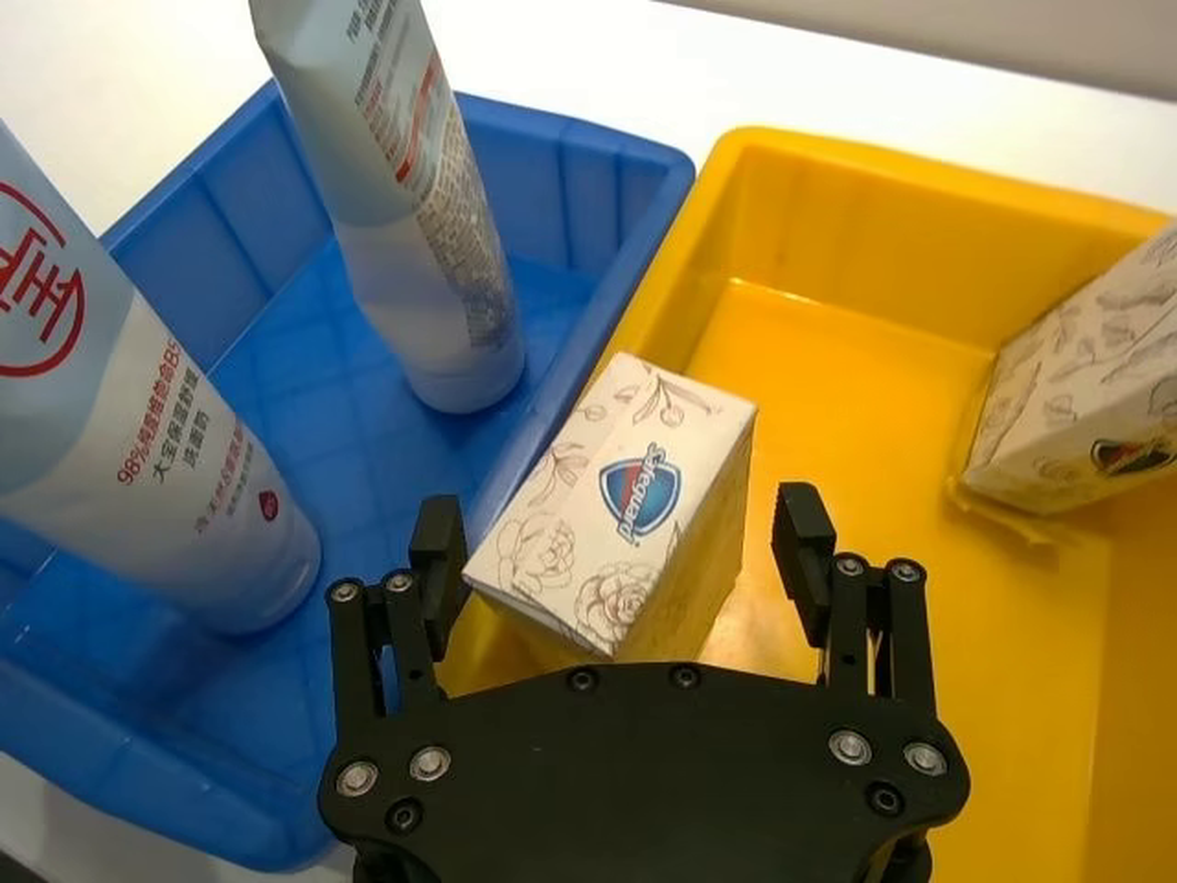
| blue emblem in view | yes |
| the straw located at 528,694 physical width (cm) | not in the image |
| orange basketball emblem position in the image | orange basketball emblem not found |
